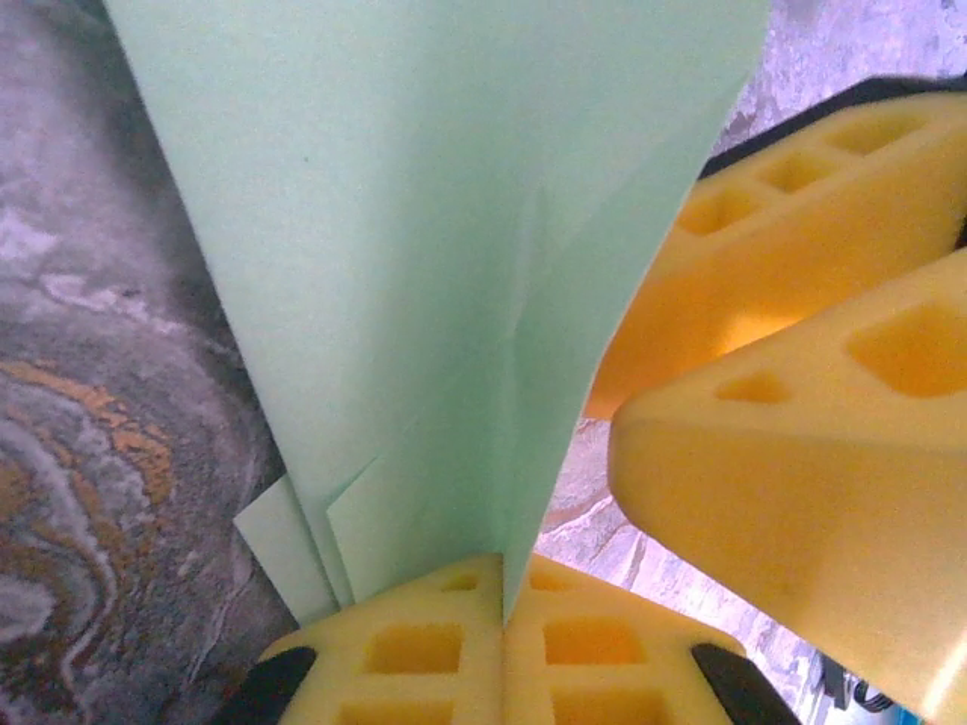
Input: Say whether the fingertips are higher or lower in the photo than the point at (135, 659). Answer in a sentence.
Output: In the photo, the fingertips appear higher than the point at (135, 659).
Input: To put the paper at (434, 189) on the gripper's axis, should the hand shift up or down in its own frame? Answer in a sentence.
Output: In the gripper's own frame, pointing straight at the paper at (434, 189) requires the gripper to move up.
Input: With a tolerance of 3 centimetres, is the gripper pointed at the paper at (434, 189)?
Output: No
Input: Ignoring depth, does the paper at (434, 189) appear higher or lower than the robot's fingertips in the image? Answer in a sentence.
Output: The paper at (434, 189) is higher in the image.
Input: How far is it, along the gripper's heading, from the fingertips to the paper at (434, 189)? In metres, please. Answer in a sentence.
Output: Moving straight along its axis, the tool tip reaches the level of the paper at (434, 189) after 0.005 metres.
